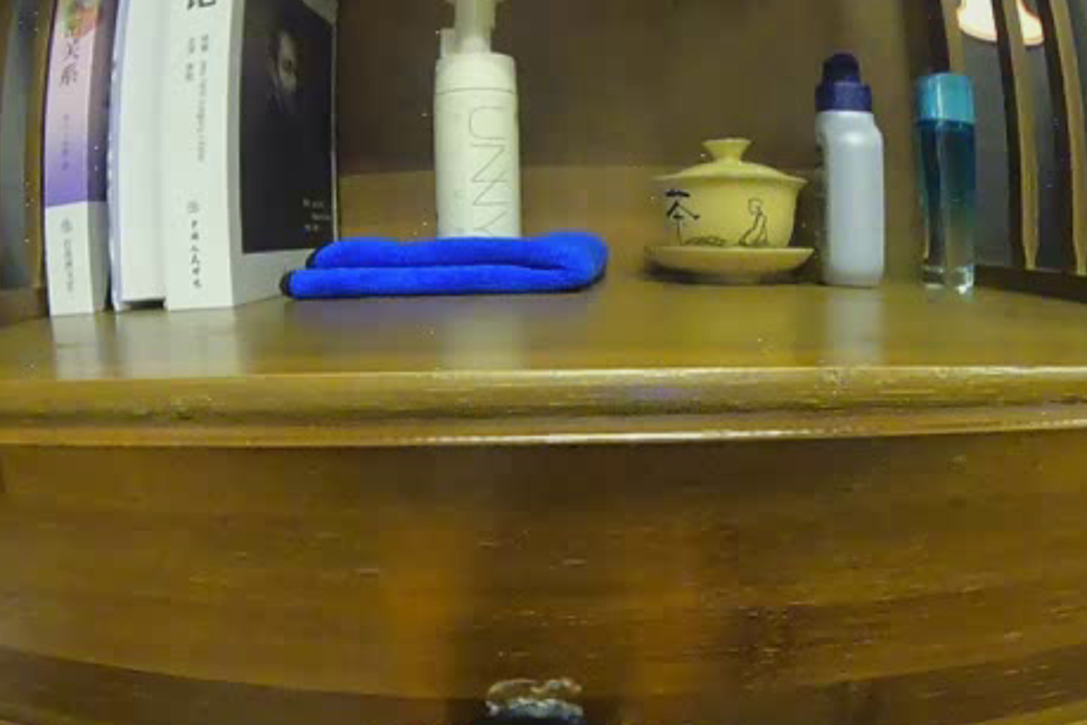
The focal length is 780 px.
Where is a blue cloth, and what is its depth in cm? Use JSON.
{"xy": [358, 264], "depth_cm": 34.6}
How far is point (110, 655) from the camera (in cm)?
15.6
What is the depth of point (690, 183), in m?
0.353
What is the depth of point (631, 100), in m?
0.448
